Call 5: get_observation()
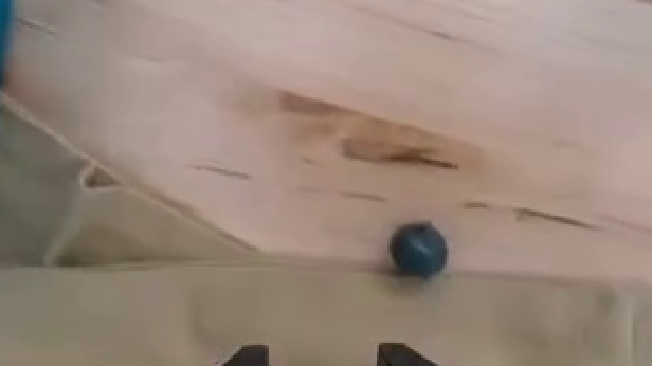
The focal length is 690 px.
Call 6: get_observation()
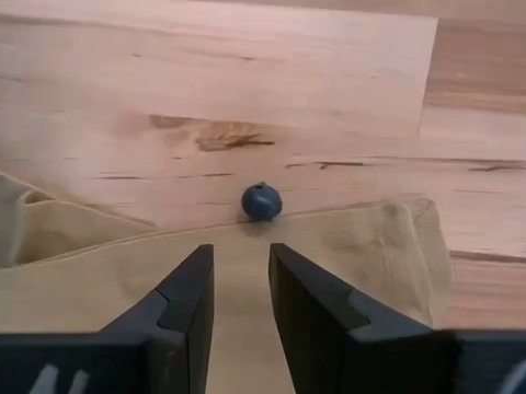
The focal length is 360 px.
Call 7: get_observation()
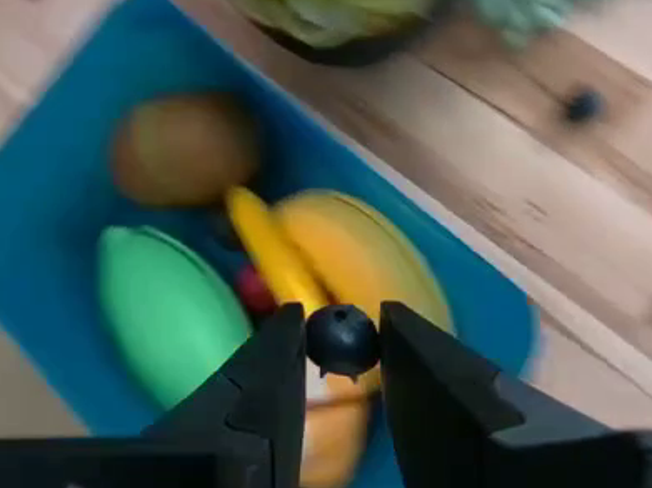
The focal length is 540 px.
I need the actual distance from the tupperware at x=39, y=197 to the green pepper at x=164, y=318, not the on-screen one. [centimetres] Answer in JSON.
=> {"estimate_cm": 7.6}
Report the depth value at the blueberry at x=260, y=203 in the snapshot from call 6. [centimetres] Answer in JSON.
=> {"estimate_cm": 13.7}
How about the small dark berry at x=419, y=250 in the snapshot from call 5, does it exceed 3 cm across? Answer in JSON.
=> {"estimate": false}
